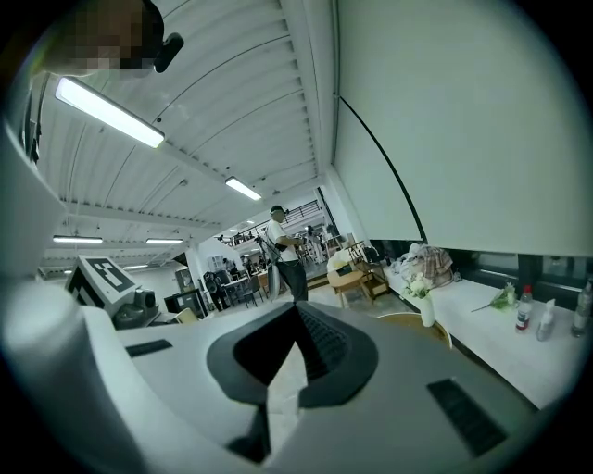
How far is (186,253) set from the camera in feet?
15.163

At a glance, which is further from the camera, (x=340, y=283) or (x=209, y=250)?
(x=209, y=250)

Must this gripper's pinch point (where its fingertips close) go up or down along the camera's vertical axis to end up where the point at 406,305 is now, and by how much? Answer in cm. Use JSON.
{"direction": "down", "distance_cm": 81.9}

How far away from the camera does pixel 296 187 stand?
4.176 metres

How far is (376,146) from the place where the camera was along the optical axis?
3.817 ft

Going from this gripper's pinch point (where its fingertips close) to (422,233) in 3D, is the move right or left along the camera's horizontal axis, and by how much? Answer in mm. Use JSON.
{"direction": "right", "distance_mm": 1146}

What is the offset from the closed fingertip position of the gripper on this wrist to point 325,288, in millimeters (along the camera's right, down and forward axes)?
(733, 1305, 3116)

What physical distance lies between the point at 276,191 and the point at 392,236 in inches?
104.93

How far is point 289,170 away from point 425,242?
10.089 feet

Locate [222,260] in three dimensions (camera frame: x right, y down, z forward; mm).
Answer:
(-2666, 1028, 4731)

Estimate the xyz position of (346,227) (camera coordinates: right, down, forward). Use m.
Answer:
(1.305, -0.138, 3.508)

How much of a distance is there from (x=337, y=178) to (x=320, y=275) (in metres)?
2.619

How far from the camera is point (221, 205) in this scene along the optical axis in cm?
357.5

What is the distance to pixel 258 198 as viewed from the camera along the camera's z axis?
3.367 meters

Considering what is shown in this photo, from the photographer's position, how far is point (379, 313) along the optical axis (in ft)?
4.728

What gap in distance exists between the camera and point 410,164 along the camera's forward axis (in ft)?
2.766

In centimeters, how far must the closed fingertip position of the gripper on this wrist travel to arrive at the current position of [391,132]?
140.4

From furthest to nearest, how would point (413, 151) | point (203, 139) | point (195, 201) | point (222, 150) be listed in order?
1. point (195, 201)
2. point (222, 150)
3. point (203, 139)
4. point (413, 151)

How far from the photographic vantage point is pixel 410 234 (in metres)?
1.184

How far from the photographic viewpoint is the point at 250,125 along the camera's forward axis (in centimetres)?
165.8

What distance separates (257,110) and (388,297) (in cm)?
311.8

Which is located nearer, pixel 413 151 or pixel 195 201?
pixel 413 151

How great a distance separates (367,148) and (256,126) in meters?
1.554

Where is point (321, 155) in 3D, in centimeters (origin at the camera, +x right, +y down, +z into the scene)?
(50.6, -155.4, 257.0)

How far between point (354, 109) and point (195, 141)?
2.051 meters

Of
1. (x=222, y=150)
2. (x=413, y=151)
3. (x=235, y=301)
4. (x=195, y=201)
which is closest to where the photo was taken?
(x=413, y=151)

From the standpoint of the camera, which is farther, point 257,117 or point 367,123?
point 257,117
